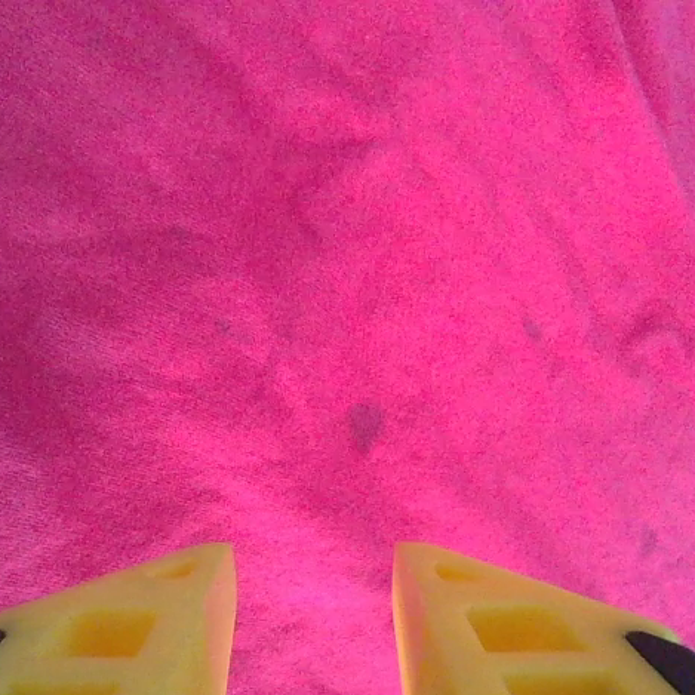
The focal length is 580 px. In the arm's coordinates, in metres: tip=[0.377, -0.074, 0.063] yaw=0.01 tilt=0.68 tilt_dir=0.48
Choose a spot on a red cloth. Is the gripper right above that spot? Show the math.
Red cloth: pixel (313, 285)
Going straight down, the gripper lands at: (192, 485)
Offset right in the picture ≈ 0.032 m
Offset up in the picture ≈ 0.045 m
Picture right, in the arm's axes = (cos(yaw), sin(yaw)) = (cos(0.01), sin(0.01)) = (1.000, 0.010)
Picture up, in the arm's axes = (-sin(yaw), cos(yaw)) = (-0.010, 1.000)
Move = offset right × picture right + offset up × picture up = 0.032 × (1.000, 0.010) + 0.045 × (-0.010, 1.000) = (0.032, 0.045) m
New position = tip + move = (0.377, -0.074) + (0.032, 0.045) = (0.409, -0.029) m
Distance to move = √(0.032² + 0.045²) = 0.055 m
Lined up (within 0.02 m)? 0.055 ≥ 0.02, so no
